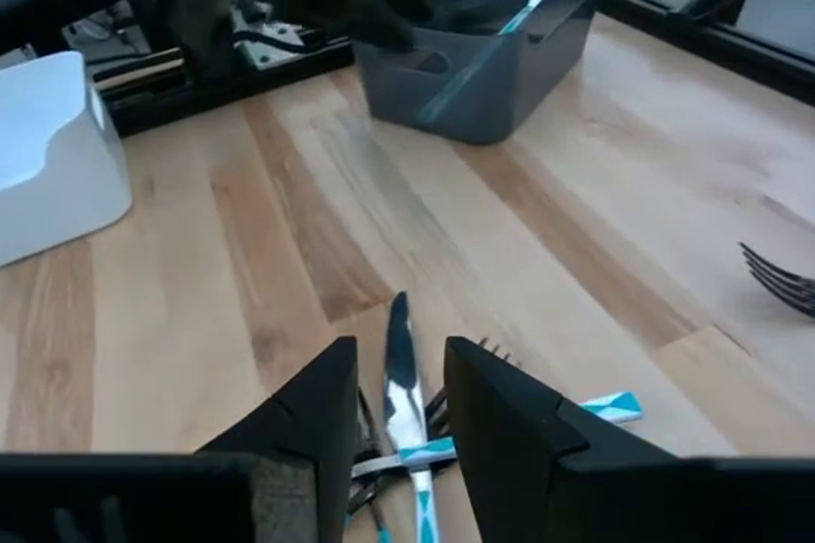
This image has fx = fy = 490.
The arm's lateral step to align the jaws with the fork at <805, 293> is 8.1 inches to the right.
Between the teal-handled knife at <405, 423> and the dark bin at <459, 89>, my fingertips are closest to the teal-handled knife.
Along the gripper's pointing direction, the fork at <805, 293> lies ahead of the fingertips by 4.8 inches.
